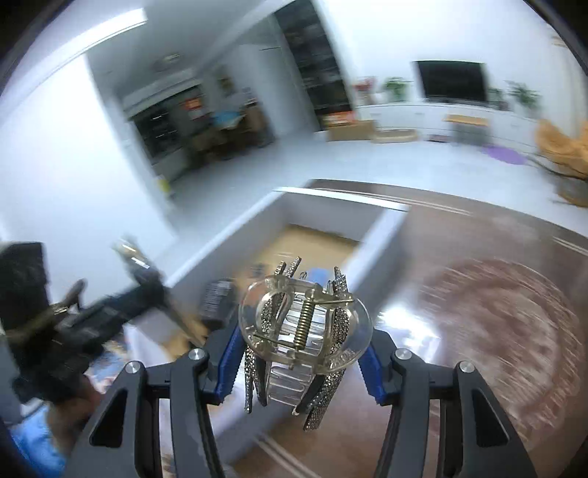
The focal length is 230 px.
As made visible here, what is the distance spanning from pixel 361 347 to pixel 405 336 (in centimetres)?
24.5

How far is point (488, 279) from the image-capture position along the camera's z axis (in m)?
0.279

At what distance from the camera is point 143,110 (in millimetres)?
3003

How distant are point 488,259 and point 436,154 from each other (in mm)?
2095

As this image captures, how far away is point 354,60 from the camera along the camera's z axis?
7.180 ft

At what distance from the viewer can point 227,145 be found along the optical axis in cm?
394.0

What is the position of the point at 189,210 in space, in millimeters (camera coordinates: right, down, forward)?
(-1513, -536, 2819)

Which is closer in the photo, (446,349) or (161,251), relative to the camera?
(446,349)

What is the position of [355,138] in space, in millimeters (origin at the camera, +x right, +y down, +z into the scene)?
(754, -1493, 2689)

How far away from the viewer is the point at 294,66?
2713mm

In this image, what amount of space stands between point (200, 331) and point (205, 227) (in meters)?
1.962

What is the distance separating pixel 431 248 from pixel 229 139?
172.73 inches

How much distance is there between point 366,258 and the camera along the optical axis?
300mm

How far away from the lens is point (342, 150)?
258.8 centimetres

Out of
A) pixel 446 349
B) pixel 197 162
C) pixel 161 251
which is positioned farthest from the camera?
pixel 197 162

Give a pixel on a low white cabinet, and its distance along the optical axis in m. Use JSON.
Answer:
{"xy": [422, 114], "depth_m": 1.989}

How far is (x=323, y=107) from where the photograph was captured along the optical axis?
3.016 meters

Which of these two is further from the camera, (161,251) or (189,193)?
(189,193)
